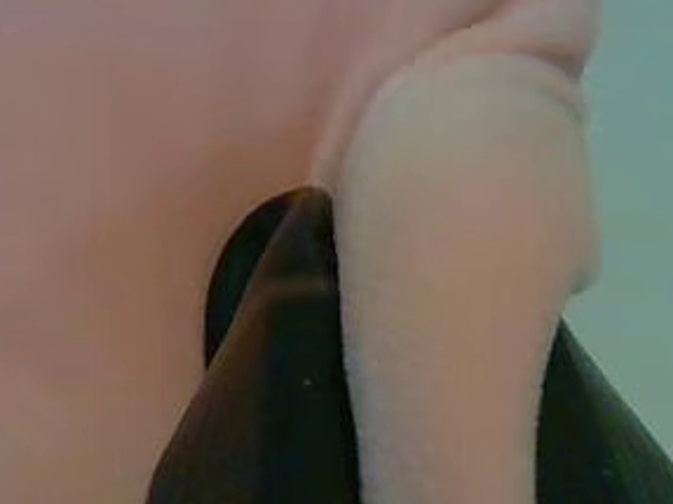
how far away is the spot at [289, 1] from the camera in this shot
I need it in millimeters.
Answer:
Approximately 103 mm
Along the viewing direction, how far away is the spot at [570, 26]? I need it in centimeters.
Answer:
Approximately 10.8 cm
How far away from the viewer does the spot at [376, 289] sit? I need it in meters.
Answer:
Approximately 0.068 m
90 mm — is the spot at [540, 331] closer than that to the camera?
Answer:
Yes
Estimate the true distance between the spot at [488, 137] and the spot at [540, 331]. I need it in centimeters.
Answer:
Approximately 2.0 cm
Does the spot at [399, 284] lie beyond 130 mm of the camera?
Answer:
No
